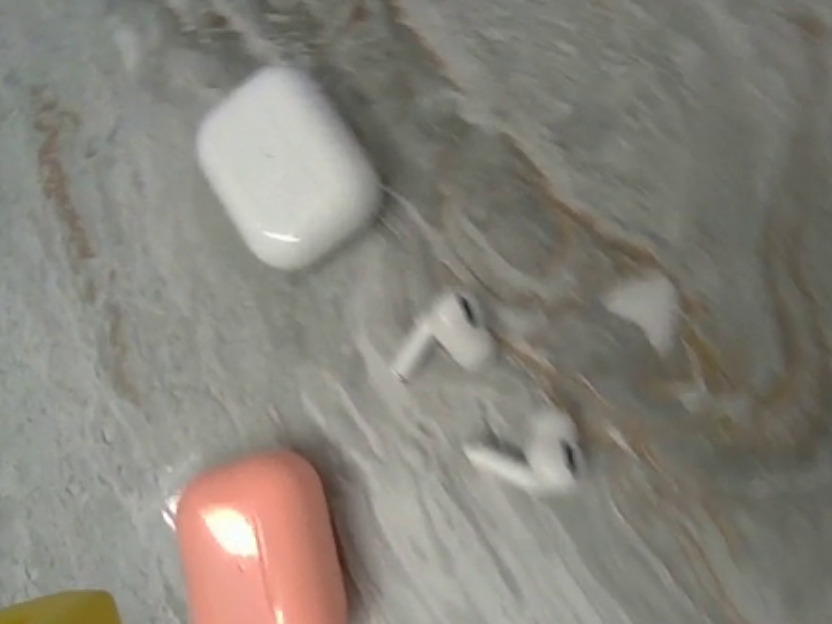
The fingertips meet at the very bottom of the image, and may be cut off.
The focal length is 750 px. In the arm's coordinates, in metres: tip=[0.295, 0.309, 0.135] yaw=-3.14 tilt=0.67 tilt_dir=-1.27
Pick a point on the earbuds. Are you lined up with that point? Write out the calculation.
Earbuds: at (439, 335)
Going straight down, the gripper lands at: (572, 543)
Gap right in the image: about -0.034 m
Gap up in the image: about 0.058 m
Image right, in the arm's axes = (cos(yaw), sin(yaw)) = (cos(-3.14), sin(-3.14)) = (-1.000, -0.002)
Image up, in the arm's axes = (-sin(yaw), cos(yaw)) = (0.002, -1.000)
Move = gap right * image right + gap up * image up = -0.034 * (-1.000, -0.002) + 0.058 * (0.002, -1.000) = (0.034, -0.058) m
New position = tip + move = (0.295, 0.309) + (0.034, -0.058) = (0.329, 0.251) m
Length of the move = sqrt(0.034^2 + (-0.058)^2) = 0.067 m
Lined up (within 0.02 m)? 0.067 >= 0.02, so no
